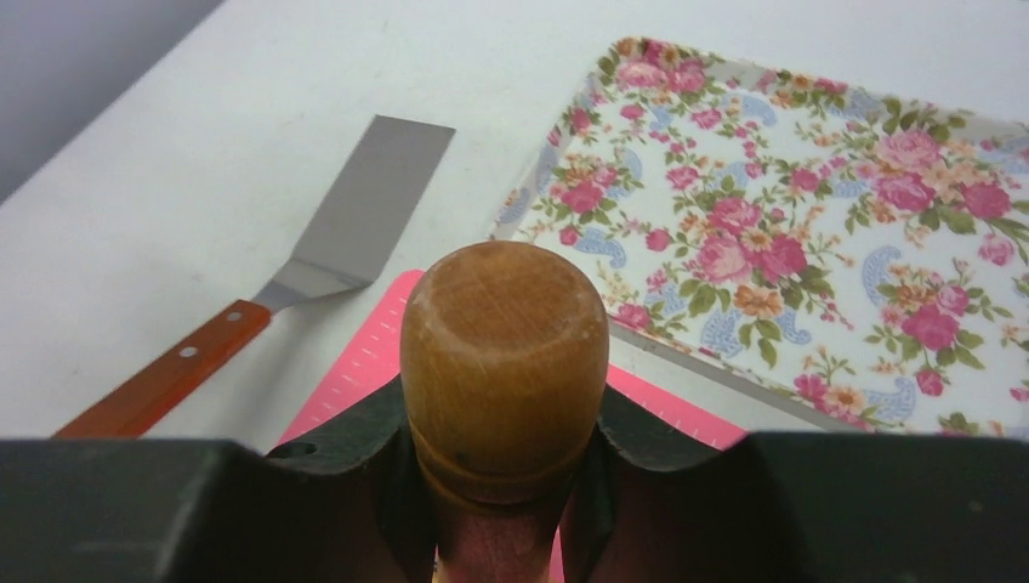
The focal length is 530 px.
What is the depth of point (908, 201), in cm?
30.3
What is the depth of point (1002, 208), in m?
0.29
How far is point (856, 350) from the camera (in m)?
0.27
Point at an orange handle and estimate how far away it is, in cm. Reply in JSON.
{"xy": [141, 401], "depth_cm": 23.7}
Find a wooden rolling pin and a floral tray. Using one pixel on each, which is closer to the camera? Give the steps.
Wooden rolling pin: at (505, 321), depth ≈ 6.6 cm
Floral tray: at (784, 211), depth ≈ 31.2 cm
Compare the depths: 6.6 < 31.2
Answer: wooden rolling pin
